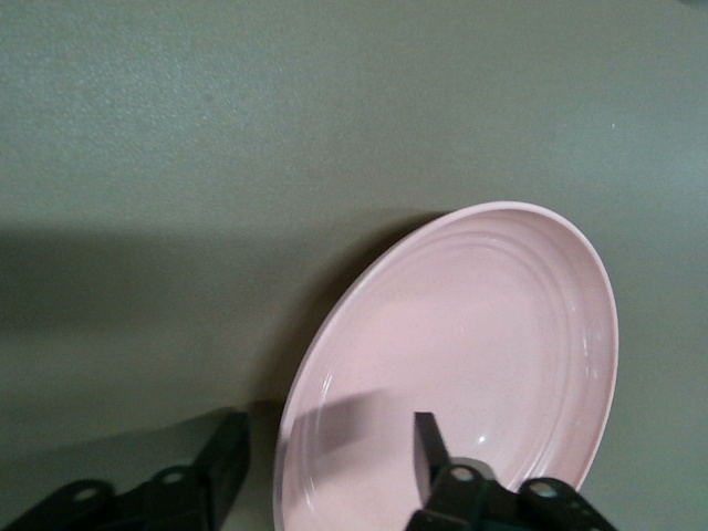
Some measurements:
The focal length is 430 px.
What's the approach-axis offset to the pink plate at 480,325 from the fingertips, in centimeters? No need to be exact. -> Still 5 cm.
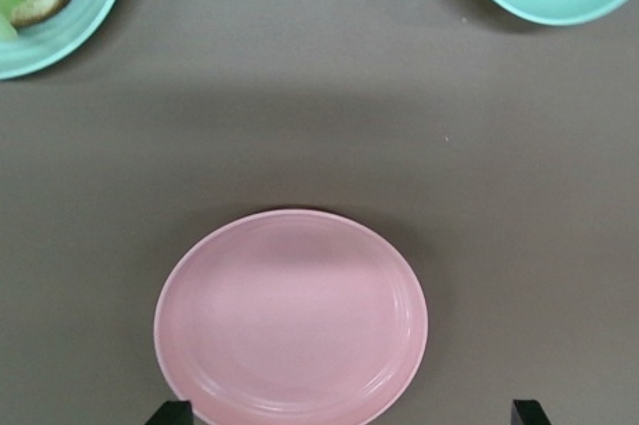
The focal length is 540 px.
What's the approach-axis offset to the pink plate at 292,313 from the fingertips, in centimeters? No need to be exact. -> Still 25 cm.
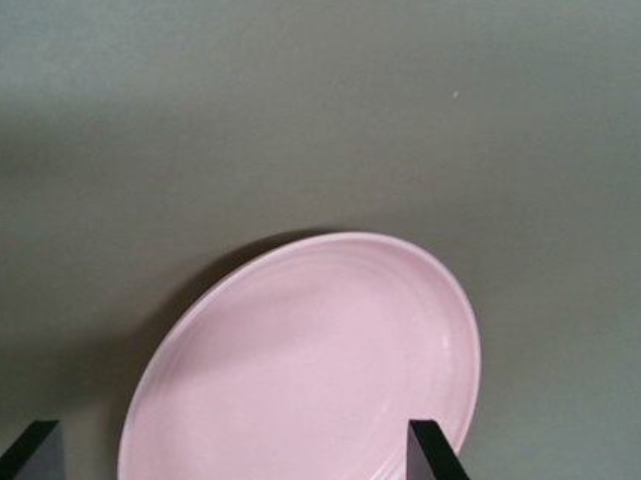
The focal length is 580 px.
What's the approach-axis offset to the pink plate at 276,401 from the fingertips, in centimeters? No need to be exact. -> Still 13 cm.
